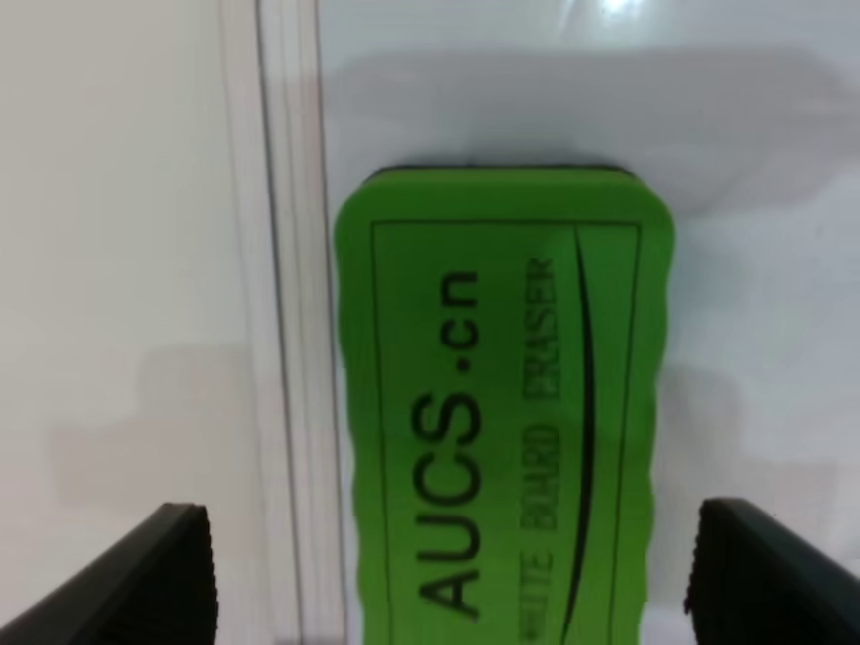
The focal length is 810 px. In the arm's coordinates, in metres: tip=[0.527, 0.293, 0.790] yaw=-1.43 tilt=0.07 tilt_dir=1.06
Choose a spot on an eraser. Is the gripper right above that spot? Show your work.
Eraser: pixel (505, 402)
Going straight down, the gripper lands at: (464, 412)
Gap right in the picture ≈ 0.008 m
Gap up in the picture ≈ 0.003 m
Picture right, in the arm's axes = (cos(yaw), sin(yaw)) = (cos(-1.43), sin(-1.43)) = (0.140, -0.990)
Picture up, in the arm's axes = (-sin(yaw), cos(yaw)) = (0.990, 0.140)
Move = gap right · picture right + gap up · picture up = 0.008 · (0.140, -0.990) + 0.003 · (0.990, 0.140) = (0.004, -0.007) m
Goal = tip + move = (0.527, 0.293) + (0.004, -0.007) = (0.531, 0.286) m
Length of the move = √(0.004² + (-0.007)²) = 0.008 m
Lined up (within 0.02 m)? 0.008 < 0.02, so yes
